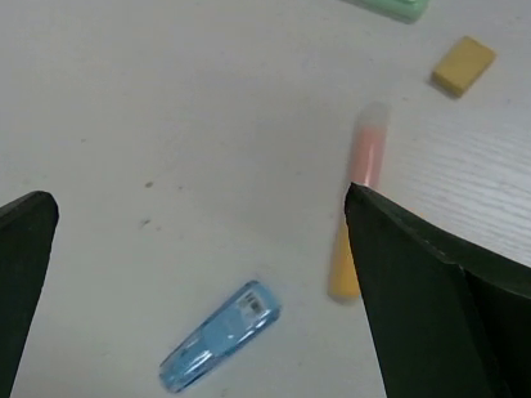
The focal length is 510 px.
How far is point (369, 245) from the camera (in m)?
0.127
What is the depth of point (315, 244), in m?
0.315
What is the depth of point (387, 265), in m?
0.113
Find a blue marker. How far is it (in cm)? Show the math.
Position in the image: (250, 311)
Opposite edges: (161, 380), (271, 293)
Span in the image = √((271 - 161)² + (380 - 293)²) = 140 px
Real span ≈ 8.6 cm
Depth = focal length · real span / span in the image = 510 · 8.6 / 140 = 31.3 cm
